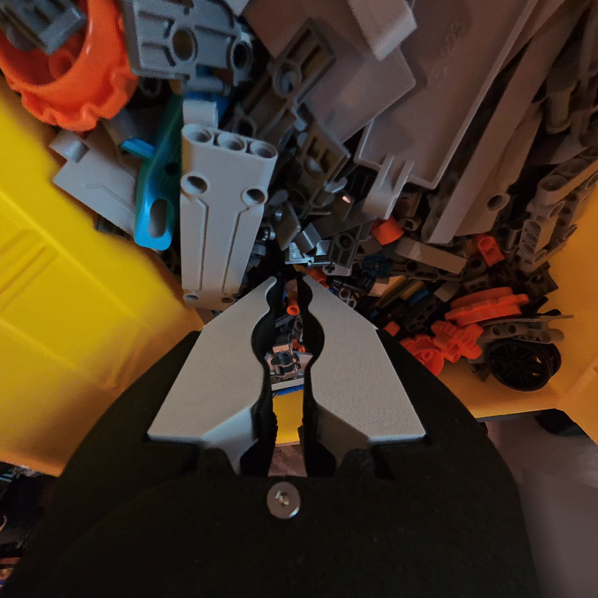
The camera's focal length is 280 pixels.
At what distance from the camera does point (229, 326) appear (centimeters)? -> 9.7 centimeters
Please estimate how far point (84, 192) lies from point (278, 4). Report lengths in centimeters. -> 7.4 centimeters
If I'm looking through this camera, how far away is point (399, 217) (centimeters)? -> 11.6 centimeters
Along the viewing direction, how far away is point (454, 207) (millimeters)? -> 92 millimeters
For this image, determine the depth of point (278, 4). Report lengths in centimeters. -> 6.3 centimeters
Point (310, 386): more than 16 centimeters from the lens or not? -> No
